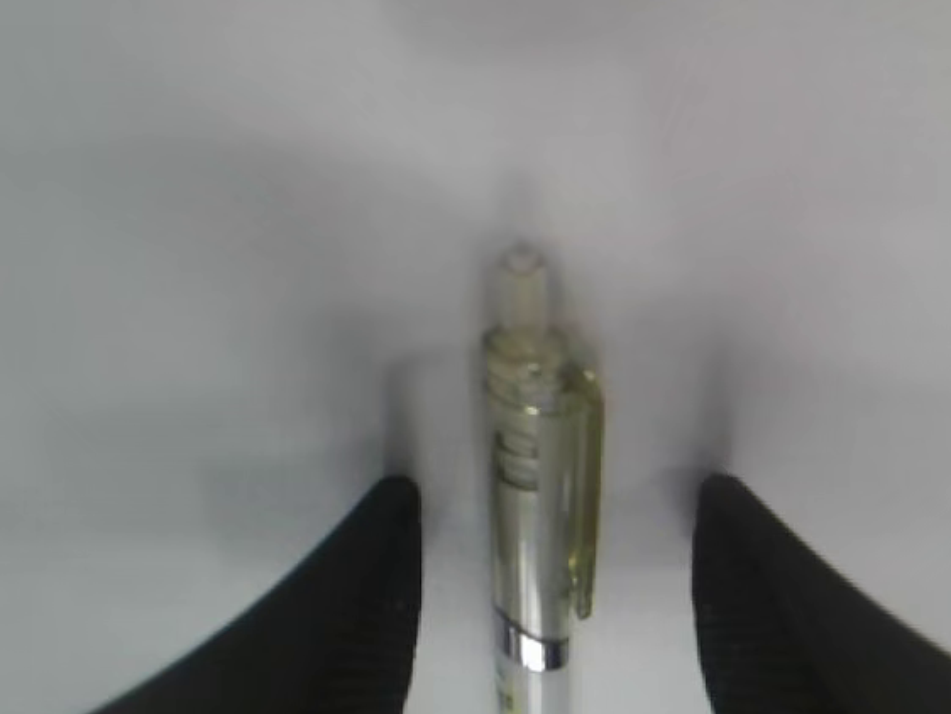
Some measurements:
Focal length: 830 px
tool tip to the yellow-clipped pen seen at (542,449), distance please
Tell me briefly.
The distance separating the yellow-clipped pen seen at (542,449) from the fingertips is 0.021 m.
